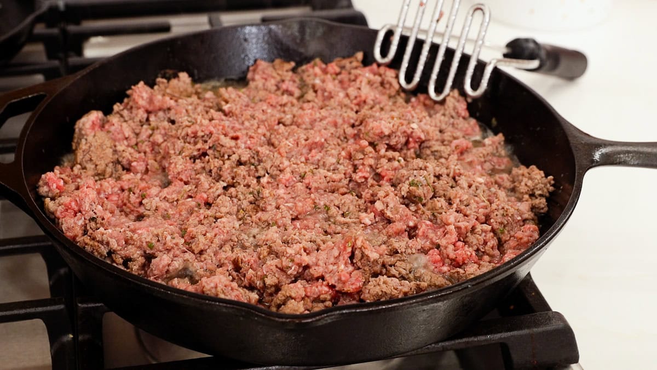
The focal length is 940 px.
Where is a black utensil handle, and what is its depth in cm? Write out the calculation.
Location: (548, 58)
Endpoints: (506, 45), (585, 68)
Size in the image = √((585 − 506)² + (68 − 45)²) = 82 px
Real size ≈ 5.9 cm
Distance = focal length × real size ÷ size in the image = 940 × 5.9 ÷ 82 = 67.6 cm
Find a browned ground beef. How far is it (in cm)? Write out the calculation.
Location: (295, 189)
Endpoints: (42, 177), (543, 197)
Size in the image = √((543 − 42)² + (197 − 177)²) = 501 px
Real size ≈ 29.3 cm
Distance = focal length × real size ÷ size in the image = 940 × 29.3 ÷ 501 = 55.0 cm
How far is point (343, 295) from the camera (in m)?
0.492
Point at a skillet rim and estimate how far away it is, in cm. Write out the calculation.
Location: (260, 310)
Endpoints: (24, 195), (556, 235)
Size in the image = √((556 − 24)² + (235 − 195)²) = 534 px
Real size ≈ 25.5 cm
Distance = focal length × real size ÷ size in the image = 940 × 25.5 ÷ 534 = 44.9 cm
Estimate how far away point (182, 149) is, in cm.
56.8
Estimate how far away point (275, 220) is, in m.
0.524
